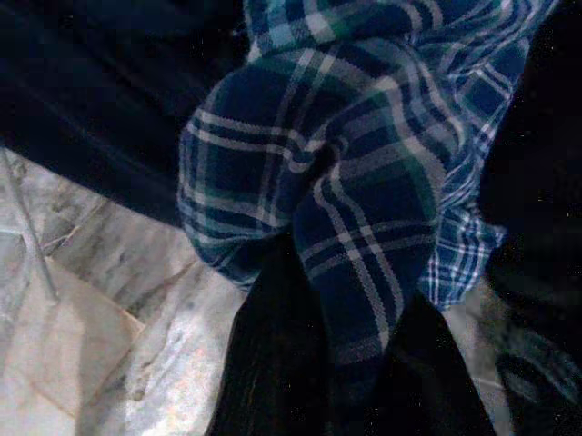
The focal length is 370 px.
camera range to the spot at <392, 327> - 2.3 inches
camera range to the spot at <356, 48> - 2.6 inches
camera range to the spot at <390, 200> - 2.4 inches
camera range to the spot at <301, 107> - 2.7 inches
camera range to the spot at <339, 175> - 2.5 inches
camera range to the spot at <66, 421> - 26.4 inches
